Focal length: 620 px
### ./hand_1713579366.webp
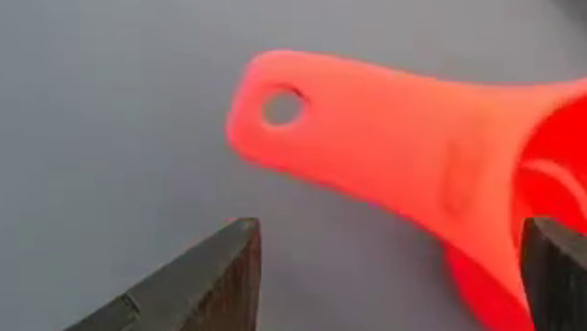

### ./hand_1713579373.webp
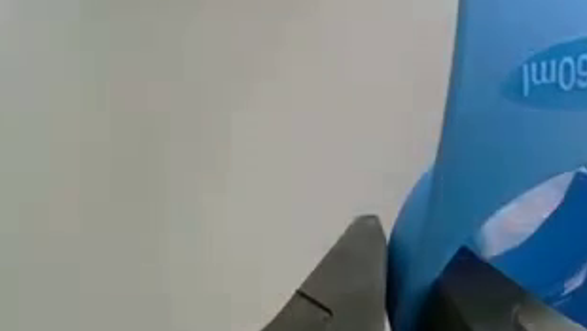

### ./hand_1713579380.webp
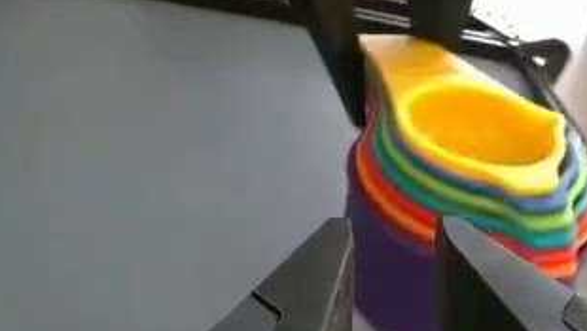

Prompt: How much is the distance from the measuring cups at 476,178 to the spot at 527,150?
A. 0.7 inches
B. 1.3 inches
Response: B

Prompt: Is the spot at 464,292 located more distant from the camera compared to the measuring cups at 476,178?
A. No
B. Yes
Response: A

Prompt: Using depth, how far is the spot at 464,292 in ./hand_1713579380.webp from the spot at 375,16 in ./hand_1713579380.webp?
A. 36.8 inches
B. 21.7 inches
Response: B

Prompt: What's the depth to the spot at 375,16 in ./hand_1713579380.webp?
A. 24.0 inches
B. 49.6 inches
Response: A

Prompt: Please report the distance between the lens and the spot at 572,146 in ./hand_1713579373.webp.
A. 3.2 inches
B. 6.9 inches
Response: A

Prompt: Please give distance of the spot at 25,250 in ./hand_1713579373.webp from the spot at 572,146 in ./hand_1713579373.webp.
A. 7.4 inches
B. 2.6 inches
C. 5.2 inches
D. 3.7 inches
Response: A

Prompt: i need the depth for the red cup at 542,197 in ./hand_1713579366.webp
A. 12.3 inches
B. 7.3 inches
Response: B

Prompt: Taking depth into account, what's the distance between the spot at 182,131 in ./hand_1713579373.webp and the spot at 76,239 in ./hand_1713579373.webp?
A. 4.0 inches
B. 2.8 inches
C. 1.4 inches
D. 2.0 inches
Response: D

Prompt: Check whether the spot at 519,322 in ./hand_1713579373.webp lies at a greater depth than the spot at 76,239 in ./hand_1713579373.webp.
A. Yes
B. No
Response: B

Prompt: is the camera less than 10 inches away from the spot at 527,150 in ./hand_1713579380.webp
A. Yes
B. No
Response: A

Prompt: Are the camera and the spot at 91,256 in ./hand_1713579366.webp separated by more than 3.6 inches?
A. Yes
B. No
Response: A

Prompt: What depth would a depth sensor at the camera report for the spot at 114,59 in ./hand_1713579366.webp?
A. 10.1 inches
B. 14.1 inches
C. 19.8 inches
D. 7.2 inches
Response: D

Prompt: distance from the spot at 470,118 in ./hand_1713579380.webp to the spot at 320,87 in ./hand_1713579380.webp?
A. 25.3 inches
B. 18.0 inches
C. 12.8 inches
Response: C

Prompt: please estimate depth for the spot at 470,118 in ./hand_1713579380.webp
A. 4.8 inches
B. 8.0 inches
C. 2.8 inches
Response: B

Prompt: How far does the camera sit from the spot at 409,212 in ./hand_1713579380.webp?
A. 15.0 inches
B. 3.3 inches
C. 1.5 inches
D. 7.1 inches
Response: D

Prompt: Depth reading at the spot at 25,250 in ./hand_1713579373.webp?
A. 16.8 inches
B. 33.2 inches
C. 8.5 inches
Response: C

